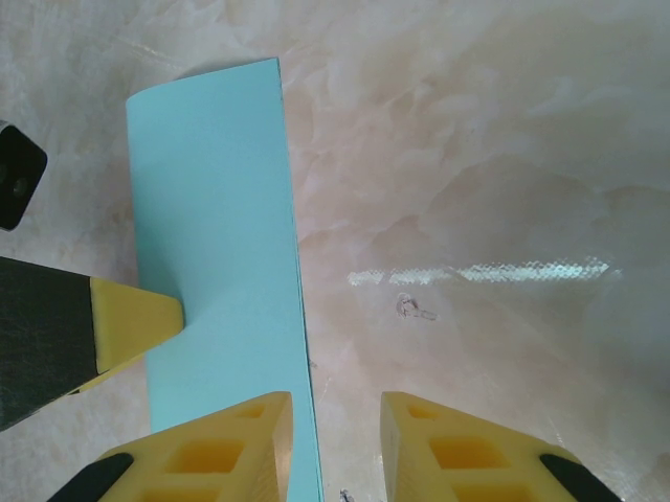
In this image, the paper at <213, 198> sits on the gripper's left.
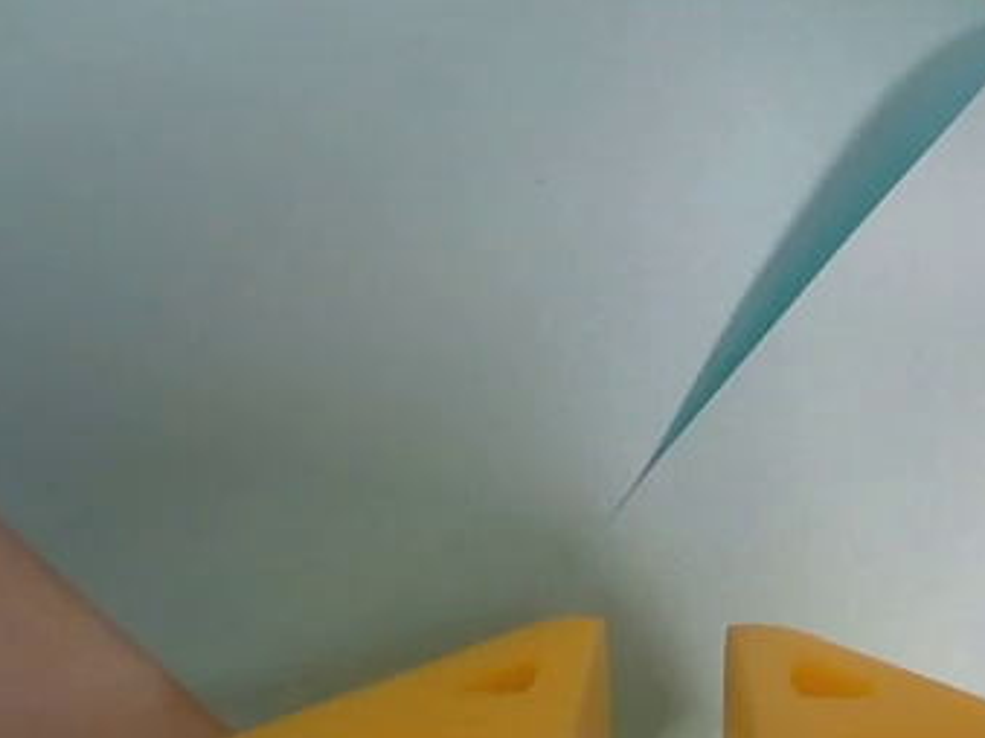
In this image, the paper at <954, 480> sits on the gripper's right.
